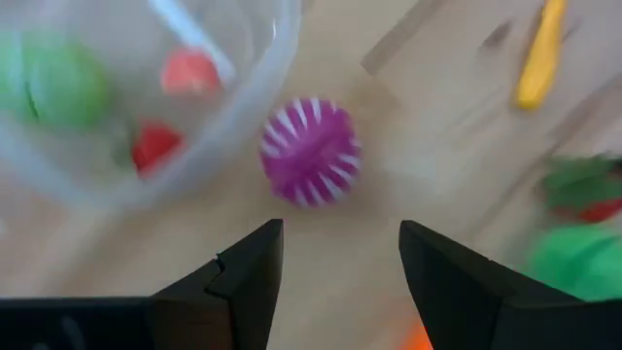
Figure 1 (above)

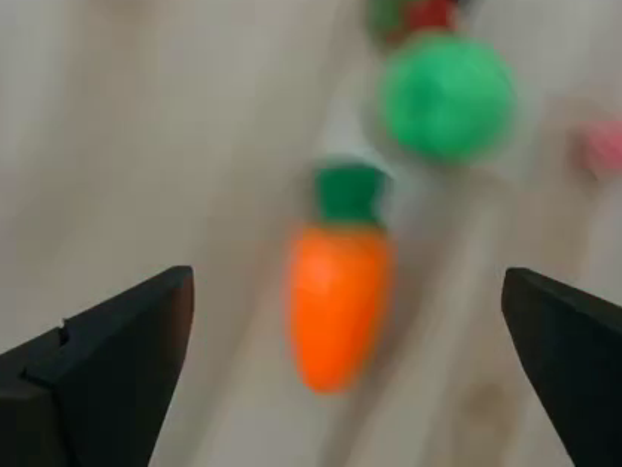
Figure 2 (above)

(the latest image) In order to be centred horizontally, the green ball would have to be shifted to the left.
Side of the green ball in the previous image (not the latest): left.
